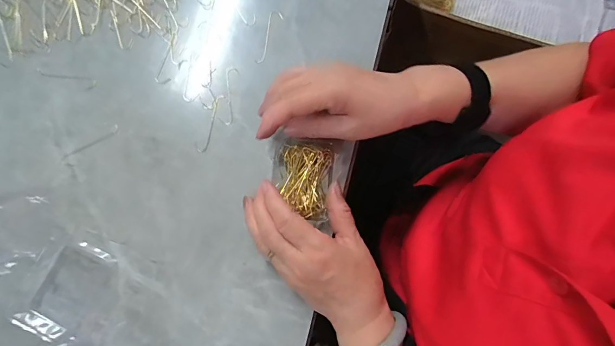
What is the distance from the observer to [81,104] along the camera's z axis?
1.230 feet

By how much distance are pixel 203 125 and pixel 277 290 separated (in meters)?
0.180

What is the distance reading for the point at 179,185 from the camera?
0.354 meters

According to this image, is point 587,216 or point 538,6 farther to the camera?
point 538,6

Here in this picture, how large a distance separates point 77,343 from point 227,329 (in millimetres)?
136

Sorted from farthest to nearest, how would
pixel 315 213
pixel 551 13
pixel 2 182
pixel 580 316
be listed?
pixel 551 13 > pixel 2 182 > pixel 315 213 > pixel 580 316

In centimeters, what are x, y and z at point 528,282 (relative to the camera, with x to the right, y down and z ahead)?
(13.5, 6.7, 21.7)

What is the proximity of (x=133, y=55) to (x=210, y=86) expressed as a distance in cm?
9.4

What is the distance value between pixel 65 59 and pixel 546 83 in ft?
1.589

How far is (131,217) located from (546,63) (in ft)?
1.380

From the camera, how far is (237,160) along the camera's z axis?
0.357 m

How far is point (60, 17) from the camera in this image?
1.301ft

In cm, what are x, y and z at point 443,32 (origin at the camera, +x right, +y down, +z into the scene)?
(19.3, -19.8, 50.4)

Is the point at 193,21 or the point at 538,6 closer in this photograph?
the point at 193,21

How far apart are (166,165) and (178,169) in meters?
0.013

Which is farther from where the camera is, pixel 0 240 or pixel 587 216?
pixel 0 240

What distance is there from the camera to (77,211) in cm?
35.1

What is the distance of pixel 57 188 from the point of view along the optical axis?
0.355 metres

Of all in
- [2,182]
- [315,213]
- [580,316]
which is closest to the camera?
[580,316]

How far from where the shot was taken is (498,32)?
0.470 metres

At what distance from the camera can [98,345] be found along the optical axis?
325mm

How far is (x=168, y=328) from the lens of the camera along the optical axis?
32.8 centimetres

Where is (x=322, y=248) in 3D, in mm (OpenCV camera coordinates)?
(12, 60, 281)
